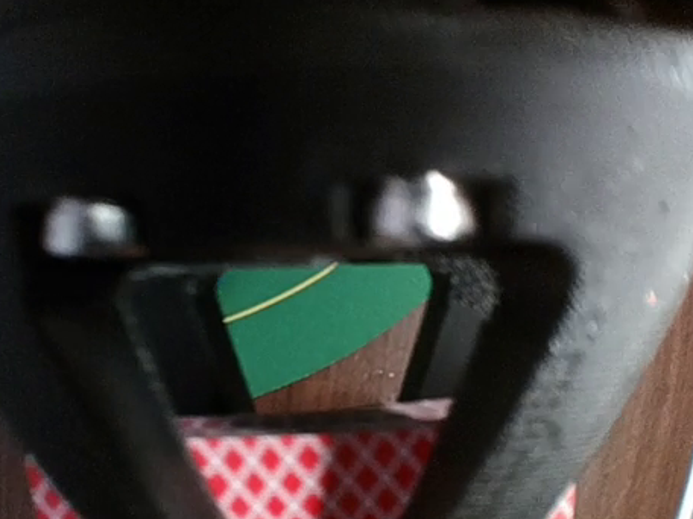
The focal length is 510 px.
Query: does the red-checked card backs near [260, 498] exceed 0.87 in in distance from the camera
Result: yes
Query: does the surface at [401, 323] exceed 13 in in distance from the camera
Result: no
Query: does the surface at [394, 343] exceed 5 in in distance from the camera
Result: yes
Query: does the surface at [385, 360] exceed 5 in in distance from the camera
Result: yes
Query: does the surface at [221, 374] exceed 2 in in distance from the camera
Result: yes
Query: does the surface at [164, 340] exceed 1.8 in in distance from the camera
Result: yes
